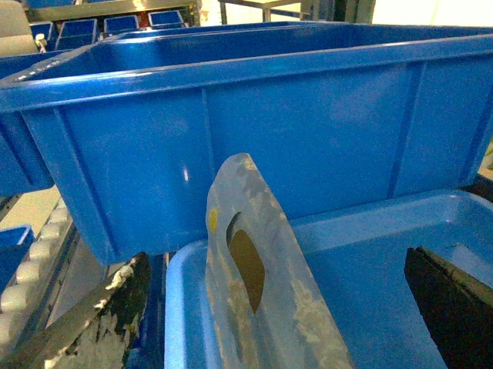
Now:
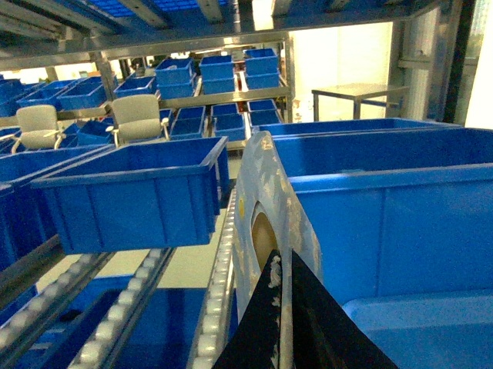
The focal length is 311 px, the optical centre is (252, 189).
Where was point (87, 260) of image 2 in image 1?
out of view
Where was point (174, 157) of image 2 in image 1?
hidden
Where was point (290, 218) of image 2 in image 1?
moved
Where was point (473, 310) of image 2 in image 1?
[332, 234]
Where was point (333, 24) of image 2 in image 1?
out of view
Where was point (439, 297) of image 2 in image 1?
[296, 226]
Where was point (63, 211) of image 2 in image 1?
out of view
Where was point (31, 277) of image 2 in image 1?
out of view
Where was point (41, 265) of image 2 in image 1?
out of view
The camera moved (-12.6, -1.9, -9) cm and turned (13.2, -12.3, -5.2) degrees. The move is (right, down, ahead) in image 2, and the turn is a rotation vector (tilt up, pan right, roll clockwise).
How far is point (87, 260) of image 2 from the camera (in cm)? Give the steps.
In image 1: out of view, so can't triangulate
Estimated depth ≈ 64.0 cm
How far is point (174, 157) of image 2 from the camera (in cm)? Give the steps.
In image 1: hidden, so can't triangulate
Estimated depth ≈ 101.5 cm
